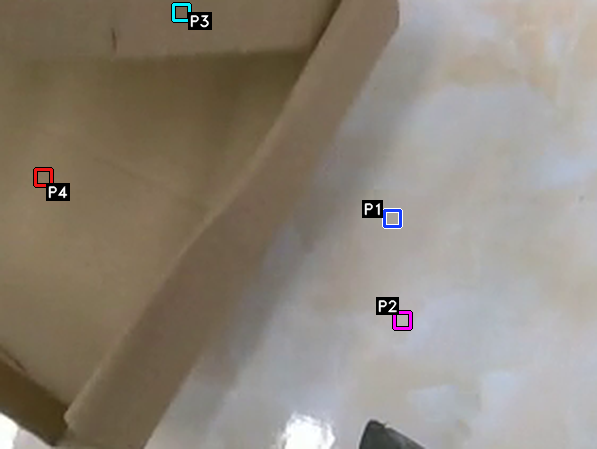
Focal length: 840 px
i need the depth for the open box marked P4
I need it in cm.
24.8 centimetres
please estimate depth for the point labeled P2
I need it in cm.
23.5 centimetres
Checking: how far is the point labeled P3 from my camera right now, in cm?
15.7 centimetres
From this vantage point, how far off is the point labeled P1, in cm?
24.5 centimetres
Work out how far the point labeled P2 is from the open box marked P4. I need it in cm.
11.4 centimetres
